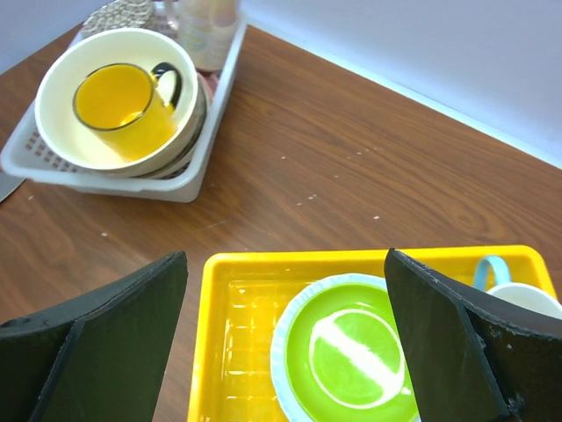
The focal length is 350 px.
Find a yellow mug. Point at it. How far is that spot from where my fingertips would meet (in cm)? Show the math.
Where the fingertips would meet: pixel (284, 258), depth ≈ 14.9 cm
Yellow mug: pixel (118, 103), depth ≈ 42.0 cm
Ahead = object depth - fingertip depth = 42.0 - 14.9 = 27.1 cm
Right of the fingertips ≈ -20.7 cm
Down from the fingertips ≈ -15.6 cm
Straight-line distance = √(ahead² + right² + down²) = √(27.1² + (-20.7)² + (-15.6)²) = 37.5 cm
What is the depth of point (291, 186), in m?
0.505
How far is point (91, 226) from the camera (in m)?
0.496
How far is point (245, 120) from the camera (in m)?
0.569
